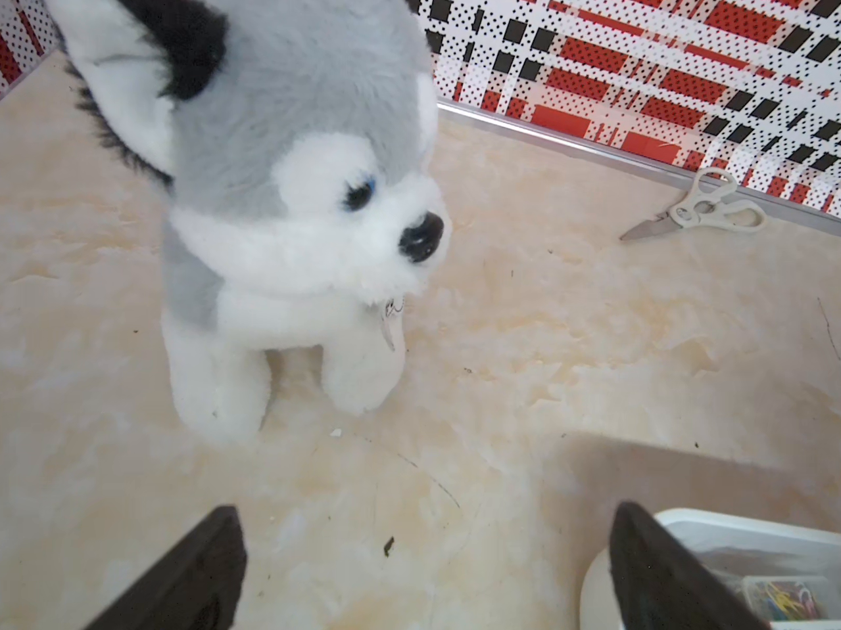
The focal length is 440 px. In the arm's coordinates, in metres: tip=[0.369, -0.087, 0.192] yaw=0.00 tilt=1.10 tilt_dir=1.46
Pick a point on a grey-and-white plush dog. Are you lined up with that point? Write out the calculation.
Grey-and-white plush dog: pixel (290, 161)
Where the gripper would land if lowered straight down: (349, 580)
Error right in the image: about -0.043 m
Error up in the image: about 0.086 m
Image right, in the arm's axes = (cos(yaw), sin(yaw)) = (cos(0.00), sin(0.00)) = (1.000, 0.000)
Image up, in the arm's axes = (-sin(yaw), cos(yaw)) = (0.000, 1.000)
Move = error right * image right + error up * image up = -0.043 * (1.000, 0.000) + 0.086 * (0.000, 1.000) = (-0.043, 0.086) m
Goal = tip + move = (0.369, -0.087) + (-0.043, 0.086) = (0.326, -0.001) m
Length of the move = sqrt((-0.043)^2 + 0.086^2) = 0.096 m
Lined up (within 0.02 m)? 0.096 >= 0.02, so no
